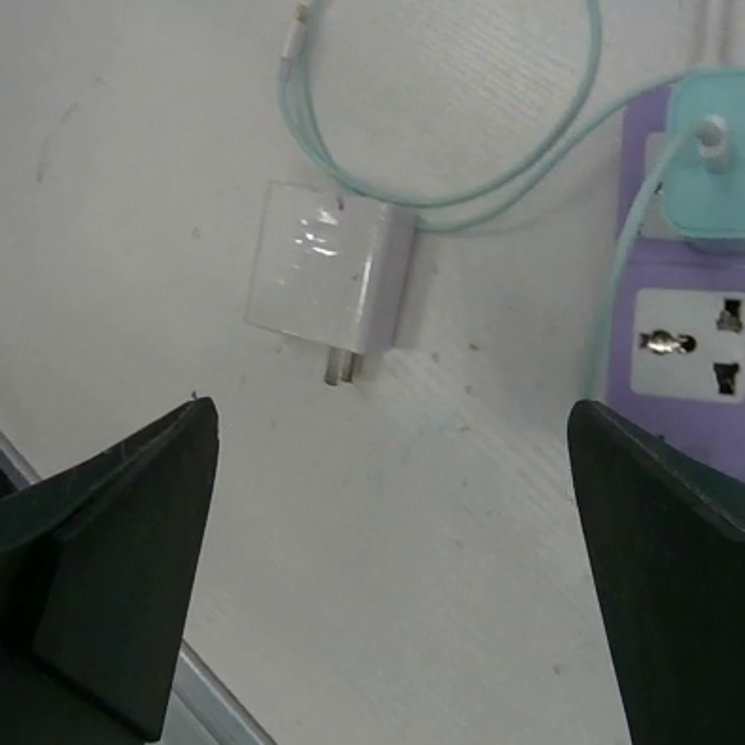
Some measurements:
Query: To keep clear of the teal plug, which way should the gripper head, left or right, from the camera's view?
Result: left
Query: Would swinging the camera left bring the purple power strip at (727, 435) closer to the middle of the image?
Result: no
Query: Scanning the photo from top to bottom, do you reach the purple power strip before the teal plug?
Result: no
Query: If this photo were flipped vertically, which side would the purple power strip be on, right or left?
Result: right
